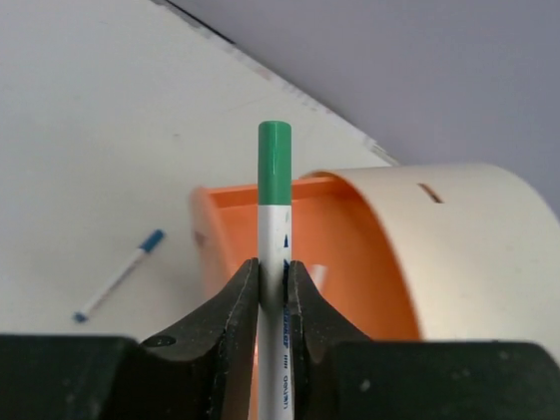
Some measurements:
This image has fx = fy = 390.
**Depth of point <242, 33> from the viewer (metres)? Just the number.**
0.605

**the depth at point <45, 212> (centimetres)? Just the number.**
42.0

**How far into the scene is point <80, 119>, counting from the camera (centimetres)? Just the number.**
47.6

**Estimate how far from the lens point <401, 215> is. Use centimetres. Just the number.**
25.0

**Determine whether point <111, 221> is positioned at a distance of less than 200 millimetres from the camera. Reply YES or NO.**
NO.

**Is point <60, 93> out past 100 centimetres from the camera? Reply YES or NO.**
NO.

